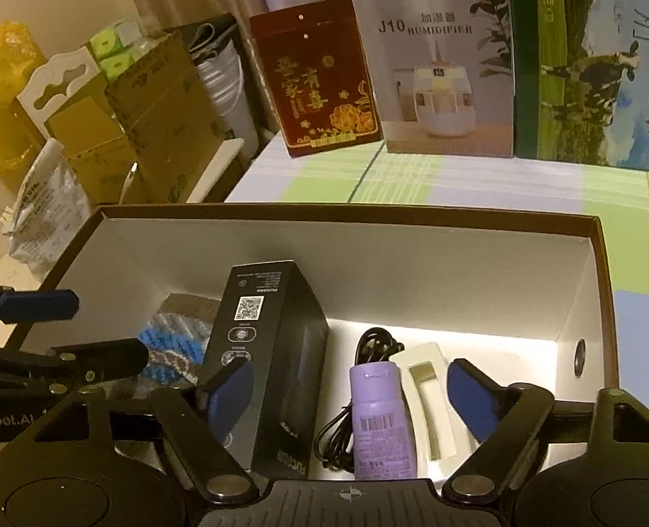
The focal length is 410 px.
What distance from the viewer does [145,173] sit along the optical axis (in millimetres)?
952

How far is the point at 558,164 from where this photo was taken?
0.357 metres

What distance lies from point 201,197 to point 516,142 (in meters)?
0.919

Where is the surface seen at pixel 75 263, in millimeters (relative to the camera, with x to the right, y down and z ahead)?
(-192, 0, 279)

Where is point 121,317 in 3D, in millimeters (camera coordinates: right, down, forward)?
(-174, 46, 324)

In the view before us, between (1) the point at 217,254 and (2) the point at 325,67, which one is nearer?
(1) the point at 217,254

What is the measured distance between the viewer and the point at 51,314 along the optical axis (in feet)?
0.661

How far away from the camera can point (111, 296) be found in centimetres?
31.3

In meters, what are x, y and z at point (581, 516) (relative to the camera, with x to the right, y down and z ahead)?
(0.036, 0.037, 0.043)

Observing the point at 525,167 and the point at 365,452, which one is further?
the point at 525,167

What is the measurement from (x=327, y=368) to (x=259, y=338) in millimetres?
82

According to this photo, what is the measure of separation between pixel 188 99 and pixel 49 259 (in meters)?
0.595

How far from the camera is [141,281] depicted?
1.128 ft

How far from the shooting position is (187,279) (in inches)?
13.10

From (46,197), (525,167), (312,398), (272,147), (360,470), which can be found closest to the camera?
(360,470)

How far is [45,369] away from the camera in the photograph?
126 millimetres

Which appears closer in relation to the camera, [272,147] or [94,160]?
[272,147]

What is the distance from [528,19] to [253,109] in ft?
4.621

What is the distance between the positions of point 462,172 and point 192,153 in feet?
3.084

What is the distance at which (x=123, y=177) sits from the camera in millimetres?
956

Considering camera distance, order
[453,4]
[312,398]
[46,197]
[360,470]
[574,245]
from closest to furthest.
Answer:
[574,245] < [360,470] < [312,398] < [453,4] < [46,197]

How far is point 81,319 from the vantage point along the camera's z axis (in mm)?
284

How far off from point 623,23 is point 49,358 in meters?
0.423
